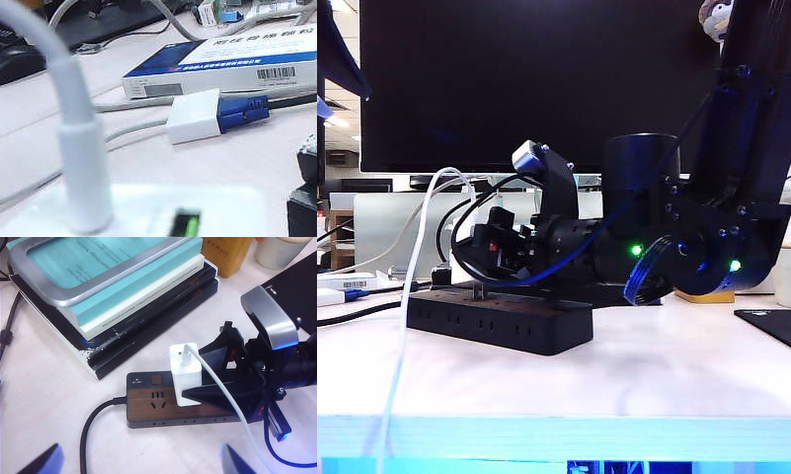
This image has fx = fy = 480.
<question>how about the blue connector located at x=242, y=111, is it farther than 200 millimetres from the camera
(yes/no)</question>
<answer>Yes.</answer>
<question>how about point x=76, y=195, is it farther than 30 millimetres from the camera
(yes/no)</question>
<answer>Yes.</answer>
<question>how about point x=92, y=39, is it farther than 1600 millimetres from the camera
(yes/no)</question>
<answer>No.</answer>
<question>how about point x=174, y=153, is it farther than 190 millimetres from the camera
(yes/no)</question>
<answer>Yes.</answer>
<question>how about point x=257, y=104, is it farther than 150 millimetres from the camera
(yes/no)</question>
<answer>Yes.</answer>
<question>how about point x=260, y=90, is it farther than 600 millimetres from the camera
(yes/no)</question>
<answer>No.</answer>
